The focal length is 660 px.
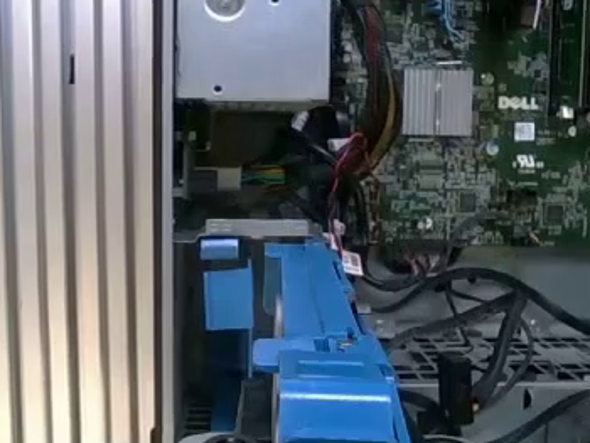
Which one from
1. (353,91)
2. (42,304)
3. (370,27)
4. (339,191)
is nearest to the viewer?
(370,27)

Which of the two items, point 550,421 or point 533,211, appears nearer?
point 550,421

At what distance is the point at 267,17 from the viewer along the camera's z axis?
266 mm

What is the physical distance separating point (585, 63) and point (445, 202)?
0.413ft

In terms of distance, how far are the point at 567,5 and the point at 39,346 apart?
413 millimetres

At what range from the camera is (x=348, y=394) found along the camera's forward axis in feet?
0.34

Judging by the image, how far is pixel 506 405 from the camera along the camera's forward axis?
366mm

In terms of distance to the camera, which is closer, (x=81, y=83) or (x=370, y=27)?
(x=370, y=27)

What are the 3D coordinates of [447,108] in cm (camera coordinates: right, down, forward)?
(9.6, -7.1, 41.8)

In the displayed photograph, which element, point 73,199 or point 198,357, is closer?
point 198,357

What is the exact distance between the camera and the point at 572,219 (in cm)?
44.3

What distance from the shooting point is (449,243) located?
0.43 metres

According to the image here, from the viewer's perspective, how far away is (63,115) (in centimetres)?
43.0

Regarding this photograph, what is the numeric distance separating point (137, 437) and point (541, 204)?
31.8 cm

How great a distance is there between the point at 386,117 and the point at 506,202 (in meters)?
0.13

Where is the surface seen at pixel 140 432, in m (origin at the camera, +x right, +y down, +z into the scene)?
(-0.108, 0.147, 0.463)

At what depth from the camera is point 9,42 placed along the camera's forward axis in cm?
42.1

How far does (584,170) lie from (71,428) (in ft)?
1.28

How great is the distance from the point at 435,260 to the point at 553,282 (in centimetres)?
8.7

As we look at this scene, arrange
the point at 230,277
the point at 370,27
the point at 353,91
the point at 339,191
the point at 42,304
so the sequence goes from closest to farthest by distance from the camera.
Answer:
the point at 230,277
the point at 370,27
the point at 339,191
the point at 353,91
the point at 42,304

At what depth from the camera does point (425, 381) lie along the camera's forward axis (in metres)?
0.37

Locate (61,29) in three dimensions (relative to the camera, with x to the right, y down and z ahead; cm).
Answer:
(-15.4, -12.6, 42.3)

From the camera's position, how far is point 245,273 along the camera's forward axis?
0.29 metres
